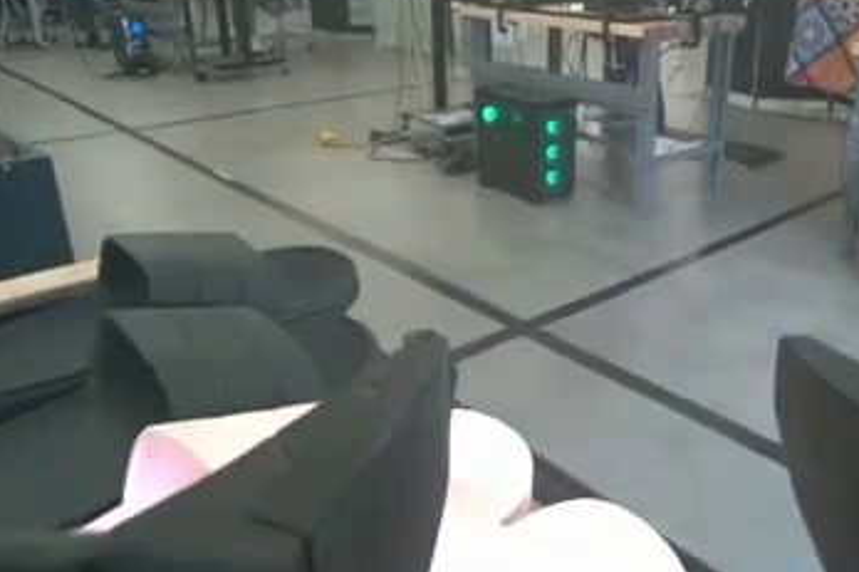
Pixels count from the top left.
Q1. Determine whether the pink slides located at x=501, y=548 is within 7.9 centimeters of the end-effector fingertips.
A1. nope

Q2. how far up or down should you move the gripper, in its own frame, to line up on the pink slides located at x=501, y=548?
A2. 12.5 centimeters down

